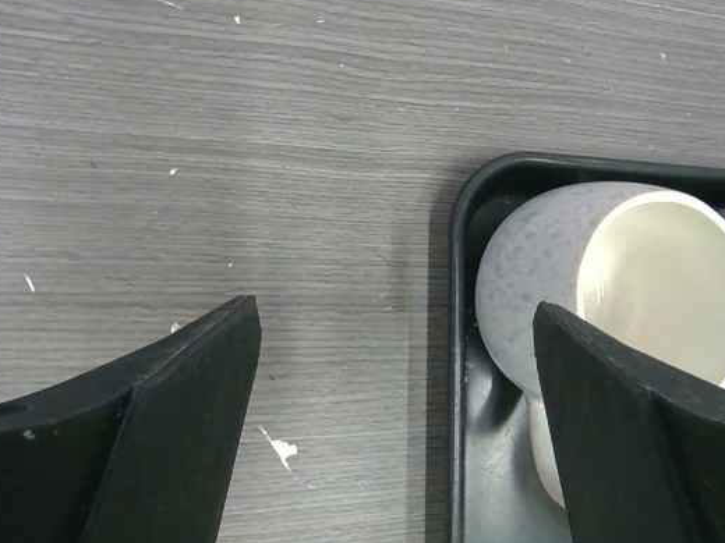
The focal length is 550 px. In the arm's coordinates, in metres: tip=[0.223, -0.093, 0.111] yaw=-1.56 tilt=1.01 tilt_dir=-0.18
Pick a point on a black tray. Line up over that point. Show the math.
Black tray: at (509, 528)
Spot straight below the gripper: (334, 306)
Error right in the picture ≈ 0.087 m
Error up in the picture ≈ -0.105 m
Picture right, in the arm's axes = (cos(yaw), sin(yaw)) = (cos(-1.56), sin(-1.56)) = (0.011, -1.000)
Picture up, in the arm's axes = (-sin(yaw), cos(yaw)) = (1.000, 0.011)
Move = error right · picture right + error up · picture up = 0.087 · (0.011, -1.000) + (-0.105) · (1.000, 0.011) = (-0.104, -0.088) m
Goal = tip + move = (0.223, -0.093) + (-0.104, -0.088) = (0.119, -0.181) m
Distance to move = √((-0.104)² + (-0.088)²) = 0.136 m
Lined up to begin with (within 0.02 m)? 0.136 ≥ 0.02, so no
